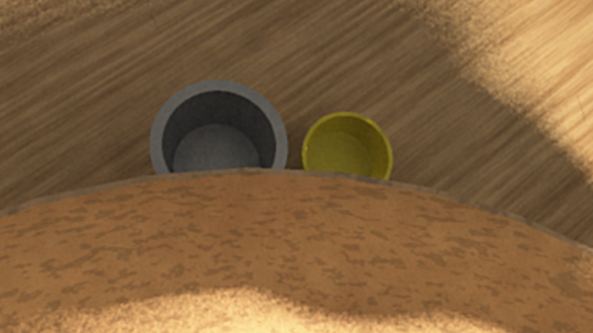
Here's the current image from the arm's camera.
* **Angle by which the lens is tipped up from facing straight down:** 18 degrees
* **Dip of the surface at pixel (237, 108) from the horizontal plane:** 85 degrees
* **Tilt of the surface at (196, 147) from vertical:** 90 degrees
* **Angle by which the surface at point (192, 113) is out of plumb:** 5 degrees
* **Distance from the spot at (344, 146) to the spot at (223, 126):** 5 cm
